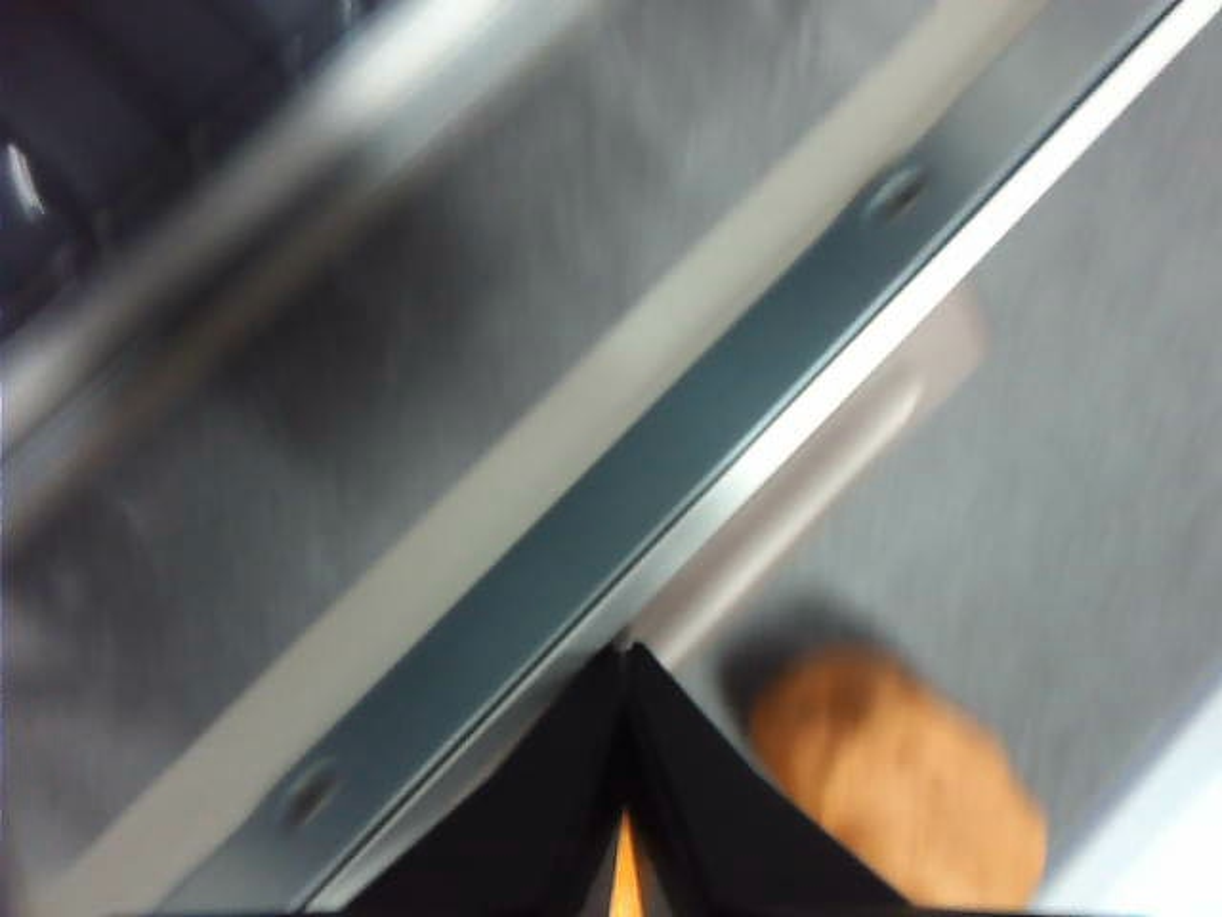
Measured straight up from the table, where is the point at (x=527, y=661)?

5.0 inches

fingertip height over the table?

6.0 inches

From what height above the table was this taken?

10.8 inches

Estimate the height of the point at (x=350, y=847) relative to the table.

5.0 inches

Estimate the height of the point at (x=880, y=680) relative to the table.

1.5 inches

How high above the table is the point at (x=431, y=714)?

4.8 inches

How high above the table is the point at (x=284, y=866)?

4.7 inches

